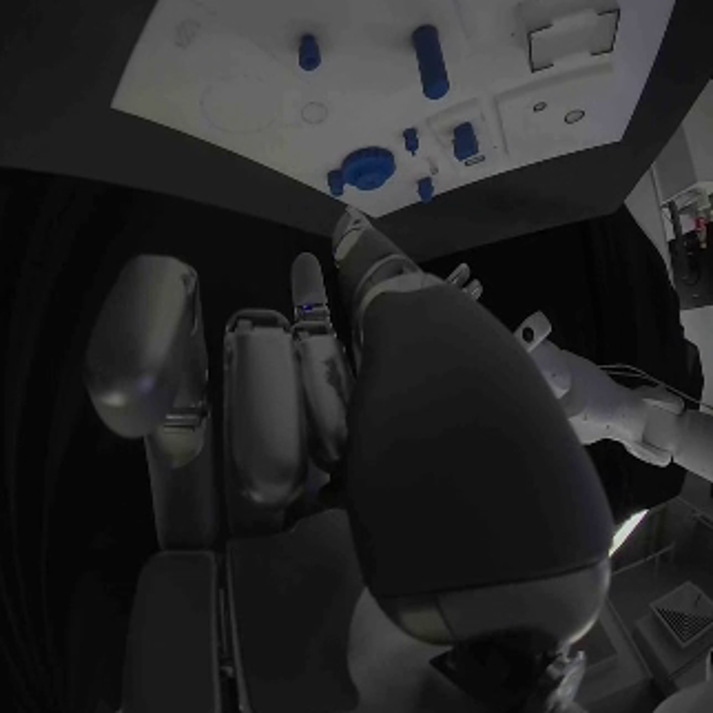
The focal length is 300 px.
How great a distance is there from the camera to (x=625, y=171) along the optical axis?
320 mm

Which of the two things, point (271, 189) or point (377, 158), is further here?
point (271, 189)

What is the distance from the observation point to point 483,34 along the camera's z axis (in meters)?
0.14

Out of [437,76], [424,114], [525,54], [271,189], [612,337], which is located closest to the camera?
[437,76]

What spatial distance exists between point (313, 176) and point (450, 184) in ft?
0.65

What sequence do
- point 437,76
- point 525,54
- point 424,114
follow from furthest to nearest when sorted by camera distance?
point 424,114
point 525,54
point 437,76

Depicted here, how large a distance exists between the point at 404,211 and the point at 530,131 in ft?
0.80

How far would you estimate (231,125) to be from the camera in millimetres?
211

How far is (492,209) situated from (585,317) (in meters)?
0.94

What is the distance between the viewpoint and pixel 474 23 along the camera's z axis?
0.450ft

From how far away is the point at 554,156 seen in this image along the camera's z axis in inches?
11.59

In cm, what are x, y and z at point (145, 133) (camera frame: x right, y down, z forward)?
(-18.8, -14.9, 19.2)

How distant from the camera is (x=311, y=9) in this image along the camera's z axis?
0.12 metres

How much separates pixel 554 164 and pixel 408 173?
0.713 ft

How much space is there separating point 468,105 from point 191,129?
24.5 cm

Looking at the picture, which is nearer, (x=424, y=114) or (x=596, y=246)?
(x=424, y=114)

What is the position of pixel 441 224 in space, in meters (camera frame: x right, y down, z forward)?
(0.166, -0.205, 0.541)

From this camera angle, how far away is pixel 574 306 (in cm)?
104.0

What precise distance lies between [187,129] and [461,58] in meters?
0.22

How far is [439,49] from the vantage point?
13.4 centimetres

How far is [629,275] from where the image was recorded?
985mm

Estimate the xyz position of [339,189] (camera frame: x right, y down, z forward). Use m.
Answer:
(-0.020, -0.152, 0.317)
